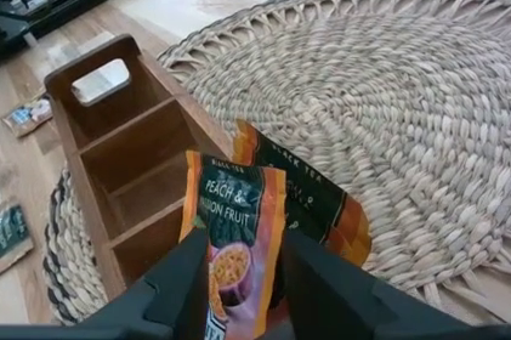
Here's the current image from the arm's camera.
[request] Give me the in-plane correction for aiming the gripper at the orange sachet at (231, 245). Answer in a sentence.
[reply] Aligning the claw with the orange sachet at (231, 245) in the end effector's frame takes 0.003 m left and 0.010 m down.
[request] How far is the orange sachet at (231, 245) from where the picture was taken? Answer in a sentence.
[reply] The orange sachet at (231, 245) appears at a camera distance of 0.125 m.
